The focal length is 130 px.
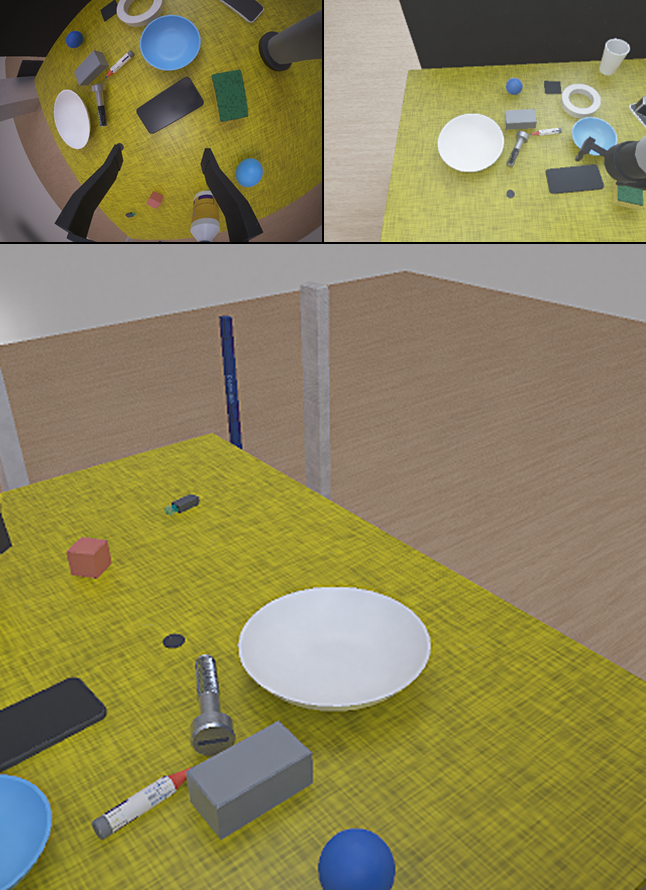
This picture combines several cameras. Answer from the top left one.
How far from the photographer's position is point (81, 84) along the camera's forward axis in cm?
29.7

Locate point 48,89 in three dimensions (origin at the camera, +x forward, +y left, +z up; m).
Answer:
(0.389, 0.441, 0.123)

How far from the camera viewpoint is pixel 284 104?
0.710 ft

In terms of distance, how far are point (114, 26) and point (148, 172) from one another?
15.75 inches

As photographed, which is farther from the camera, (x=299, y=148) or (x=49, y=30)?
(x=49, y=30)

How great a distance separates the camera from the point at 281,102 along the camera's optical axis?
219mm

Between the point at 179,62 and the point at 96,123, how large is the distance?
27.3 cm

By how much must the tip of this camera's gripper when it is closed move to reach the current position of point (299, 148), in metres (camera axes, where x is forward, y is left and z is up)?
(0.081, -0.375, -0.036)

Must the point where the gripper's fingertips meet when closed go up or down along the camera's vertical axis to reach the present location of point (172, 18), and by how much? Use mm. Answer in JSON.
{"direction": "up", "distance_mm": 244}

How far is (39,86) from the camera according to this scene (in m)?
0.41

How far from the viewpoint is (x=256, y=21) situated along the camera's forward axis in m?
0.19

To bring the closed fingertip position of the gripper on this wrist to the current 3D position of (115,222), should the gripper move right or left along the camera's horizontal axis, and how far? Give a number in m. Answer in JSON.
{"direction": "left", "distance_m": 0.211}

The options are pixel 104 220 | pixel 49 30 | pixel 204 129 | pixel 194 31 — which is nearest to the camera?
pixel 194 31

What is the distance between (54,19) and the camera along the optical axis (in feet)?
1.12

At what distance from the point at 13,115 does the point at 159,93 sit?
257.2 centimetres

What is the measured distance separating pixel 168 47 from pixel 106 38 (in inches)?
6.70

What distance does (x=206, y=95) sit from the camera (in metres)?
0.26

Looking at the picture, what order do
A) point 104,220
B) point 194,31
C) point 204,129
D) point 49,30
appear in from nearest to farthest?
point 194,31
point 204,129
point 49,30
point 104,220

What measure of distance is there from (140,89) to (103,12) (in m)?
0.26

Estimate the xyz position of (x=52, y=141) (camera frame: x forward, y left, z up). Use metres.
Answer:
(1.759, 1.849, -0.348)

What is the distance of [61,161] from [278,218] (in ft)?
12.04

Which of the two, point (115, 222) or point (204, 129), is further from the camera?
point (115, 222)

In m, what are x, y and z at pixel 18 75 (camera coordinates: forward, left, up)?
(1.154, 2.224, 0.710)

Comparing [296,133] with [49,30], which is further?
[49,30]

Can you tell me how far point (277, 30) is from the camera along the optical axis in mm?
177

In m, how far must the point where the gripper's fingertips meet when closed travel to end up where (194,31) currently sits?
0.23

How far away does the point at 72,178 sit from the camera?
1845 mm
